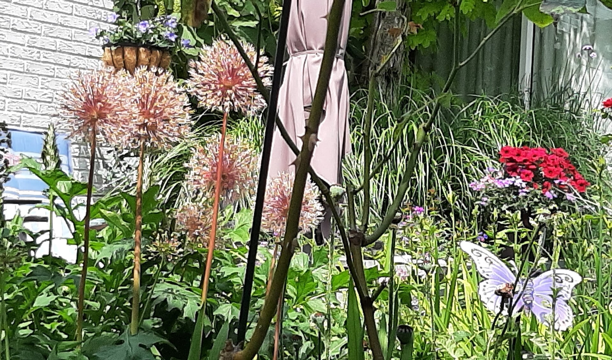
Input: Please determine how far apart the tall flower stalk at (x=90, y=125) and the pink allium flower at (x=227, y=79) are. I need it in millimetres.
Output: 260 millimetres.
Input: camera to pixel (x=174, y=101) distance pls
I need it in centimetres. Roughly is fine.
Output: 173 centimetres.
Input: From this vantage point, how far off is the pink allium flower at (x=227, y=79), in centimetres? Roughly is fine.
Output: 161 centimetres.
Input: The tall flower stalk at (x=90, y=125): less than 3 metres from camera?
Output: Yes.
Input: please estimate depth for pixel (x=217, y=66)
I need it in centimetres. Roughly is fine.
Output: 161 centimetres.
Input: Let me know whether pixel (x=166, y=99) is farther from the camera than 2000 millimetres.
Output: No.
